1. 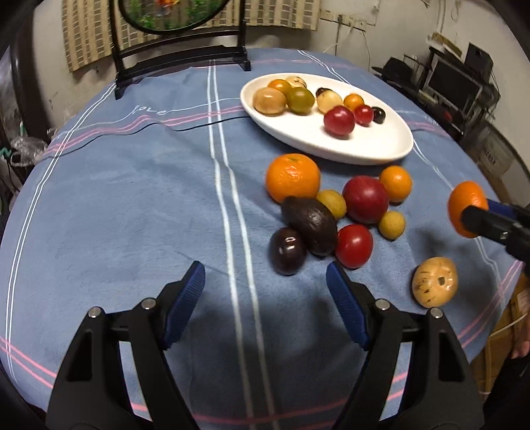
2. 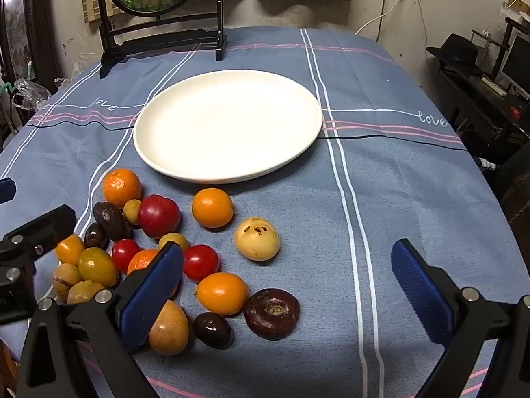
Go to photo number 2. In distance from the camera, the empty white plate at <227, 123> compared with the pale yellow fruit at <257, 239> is farther.
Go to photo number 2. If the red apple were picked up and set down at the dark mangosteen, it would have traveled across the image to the right.
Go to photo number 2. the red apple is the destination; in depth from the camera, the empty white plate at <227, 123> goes closer
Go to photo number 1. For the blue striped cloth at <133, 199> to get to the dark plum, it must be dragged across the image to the right.
